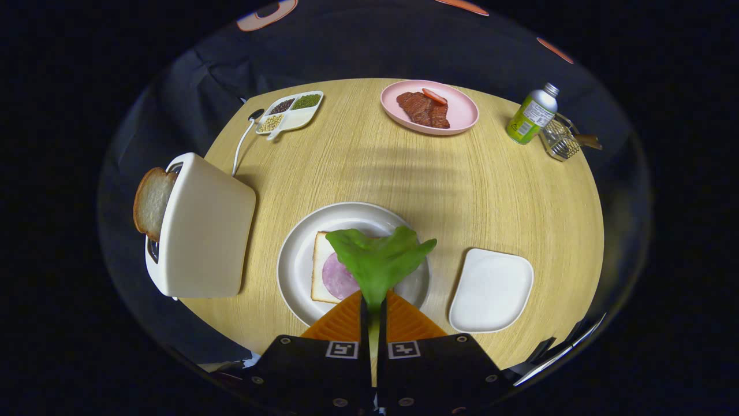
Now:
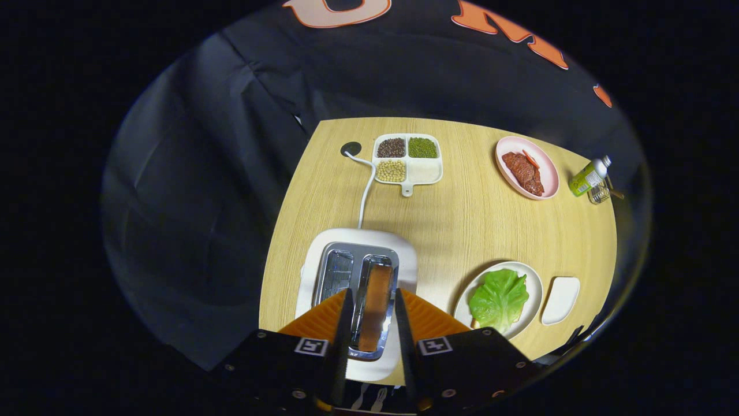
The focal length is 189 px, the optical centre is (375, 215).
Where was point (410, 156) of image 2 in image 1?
[290, 110]
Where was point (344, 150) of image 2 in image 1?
[251, 116]
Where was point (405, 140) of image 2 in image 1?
[296, 98]
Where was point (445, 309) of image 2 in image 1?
[283, 257]
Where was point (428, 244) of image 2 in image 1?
[277, 184]
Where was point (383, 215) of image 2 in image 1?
[252, 161]
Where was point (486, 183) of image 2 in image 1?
[364, 122]
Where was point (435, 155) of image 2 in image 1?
[314, 104]
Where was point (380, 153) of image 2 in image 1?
[271, 113]
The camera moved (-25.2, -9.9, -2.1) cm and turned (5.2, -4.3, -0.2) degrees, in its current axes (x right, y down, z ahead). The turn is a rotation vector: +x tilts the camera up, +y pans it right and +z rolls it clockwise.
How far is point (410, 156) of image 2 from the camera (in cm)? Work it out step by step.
Same point in image 1: (290, 110)
Lens distortion: too large to triangulate
Depth by eye ~ 41.6 cm
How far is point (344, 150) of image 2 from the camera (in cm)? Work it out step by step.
Same point in image 1: (251, 116)
Lens distortion: too large to triangulate
Depth by eye ~ 47.0 cm
